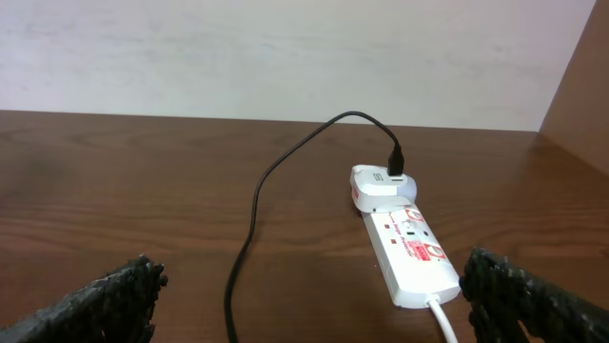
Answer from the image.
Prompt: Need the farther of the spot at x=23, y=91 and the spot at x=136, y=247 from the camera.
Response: The spot at x=23, y=91

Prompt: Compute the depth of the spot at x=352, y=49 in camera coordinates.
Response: 552 millimetres

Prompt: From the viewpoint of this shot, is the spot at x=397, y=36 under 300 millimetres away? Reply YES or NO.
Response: NO

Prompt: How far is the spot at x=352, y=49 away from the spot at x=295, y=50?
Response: 102 millimetres

